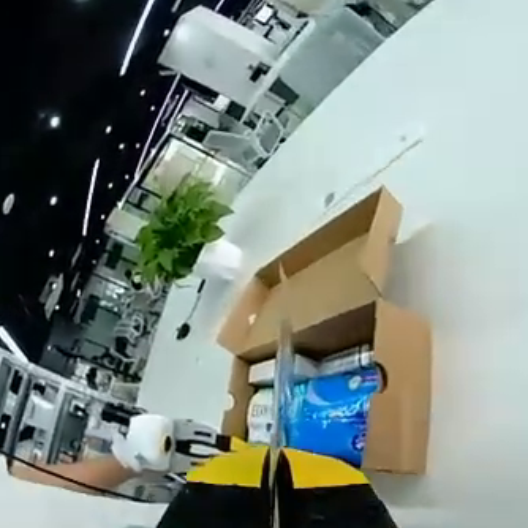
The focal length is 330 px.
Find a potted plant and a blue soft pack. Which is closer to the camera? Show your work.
Potted plant: at (182, 226), depth: about 90.9 cm
Blue soft pack: at (329, 403), depth: about 33.7 cm
Depths: 33.7 < 90.9
Answer: blue soft pack
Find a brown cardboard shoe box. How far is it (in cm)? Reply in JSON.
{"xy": [337, 269], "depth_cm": 41.9}
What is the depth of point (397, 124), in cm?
53.8
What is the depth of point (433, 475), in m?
0.250
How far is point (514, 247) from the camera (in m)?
0.261
